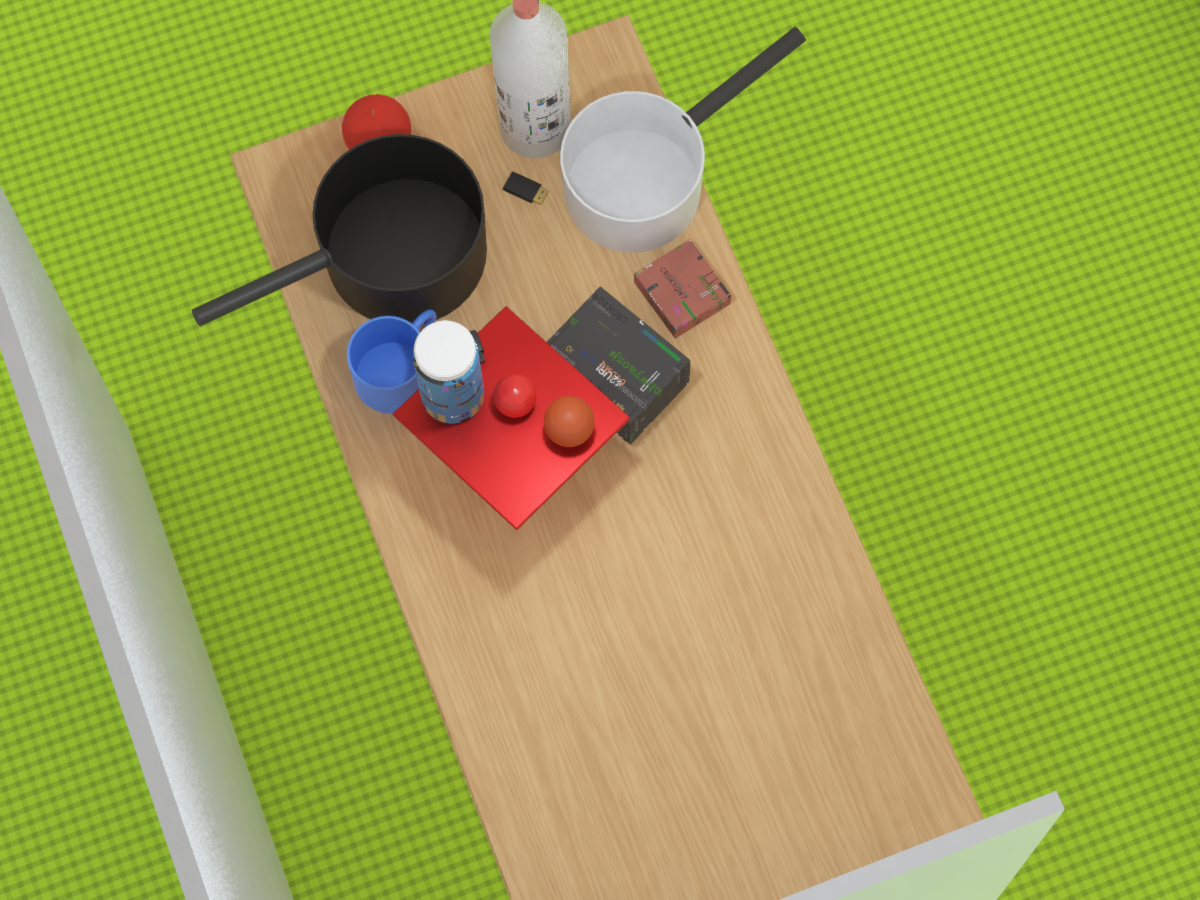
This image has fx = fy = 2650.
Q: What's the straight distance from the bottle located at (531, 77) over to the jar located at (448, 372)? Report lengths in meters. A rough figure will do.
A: 0.4 m
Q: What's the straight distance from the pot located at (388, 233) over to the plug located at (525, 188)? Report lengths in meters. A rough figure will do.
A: 0.2 m
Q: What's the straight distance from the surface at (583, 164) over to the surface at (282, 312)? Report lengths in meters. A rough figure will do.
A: 0.9 m
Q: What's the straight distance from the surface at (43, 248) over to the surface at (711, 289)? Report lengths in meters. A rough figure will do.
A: 1.3 m
